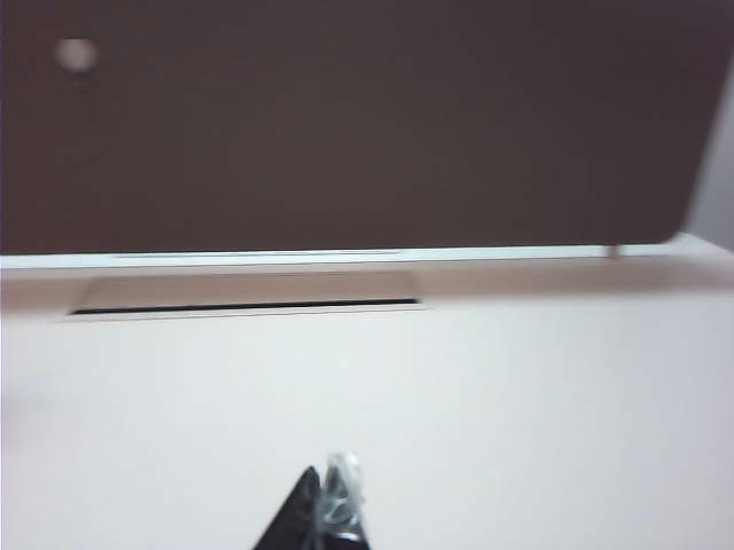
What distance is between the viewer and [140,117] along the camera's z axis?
588mm

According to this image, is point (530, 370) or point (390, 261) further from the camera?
point (390, 261)

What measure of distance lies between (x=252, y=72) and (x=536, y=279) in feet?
1.40

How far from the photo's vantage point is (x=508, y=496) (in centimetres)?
33.3

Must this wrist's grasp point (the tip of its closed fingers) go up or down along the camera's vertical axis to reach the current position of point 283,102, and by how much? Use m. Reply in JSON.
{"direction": "up", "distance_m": 0.234}

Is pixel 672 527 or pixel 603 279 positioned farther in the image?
pixel 603 279

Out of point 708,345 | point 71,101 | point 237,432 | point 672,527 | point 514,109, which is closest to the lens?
point 672,527

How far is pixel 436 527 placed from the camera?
0.31m

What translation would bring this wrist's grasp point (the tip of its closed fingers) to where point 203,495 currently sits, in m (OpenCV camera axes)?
(-0.097, 0.101, 0.230)

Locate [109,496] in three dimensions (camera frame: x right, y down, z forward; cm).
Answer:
(-16.2, 13.8, 32.2)

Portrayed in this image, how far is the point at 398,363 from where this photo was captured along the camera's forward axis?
474mm

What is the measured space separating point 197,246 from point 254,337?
0.20 meters

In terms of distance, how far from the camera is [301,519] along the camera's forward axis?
81 mm

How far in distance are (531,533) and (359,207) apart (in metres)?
0.44

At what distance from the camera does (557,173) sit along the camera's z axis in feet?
2.25

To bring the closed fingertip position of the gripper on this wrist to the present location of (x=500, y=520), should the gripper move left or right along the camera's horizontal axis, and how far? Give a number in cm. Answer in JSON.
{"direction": "right", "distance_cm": 8.5}

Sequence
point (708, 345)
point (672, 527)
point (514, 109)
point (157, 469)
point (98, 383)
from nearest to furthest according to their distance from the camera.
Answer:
point (672, 527)
point (157, 469)
point (98, 383)
point (708, 345)
point (514, 109)

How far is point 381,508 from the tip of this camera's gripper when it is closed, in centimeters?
24.9

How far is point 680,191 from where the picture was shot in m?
0.72

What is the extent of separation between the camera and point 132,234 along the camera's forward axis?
2.104ft

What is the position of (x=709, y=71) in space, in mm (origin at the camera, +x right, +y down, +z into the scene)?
(421, -253, 654)

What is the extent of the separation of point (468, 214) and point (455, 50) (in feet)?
0.66

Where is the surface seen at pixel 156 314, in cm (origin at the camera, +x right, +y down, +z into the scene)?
(-22.9, 4.4, 55.3)

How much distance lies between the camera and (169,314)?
0.55 metres

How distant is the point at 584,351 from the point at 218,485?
1.160 feet

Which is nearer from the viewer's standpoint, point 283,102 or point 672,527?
point 672,527

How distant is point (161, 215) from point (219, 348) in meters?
0.23
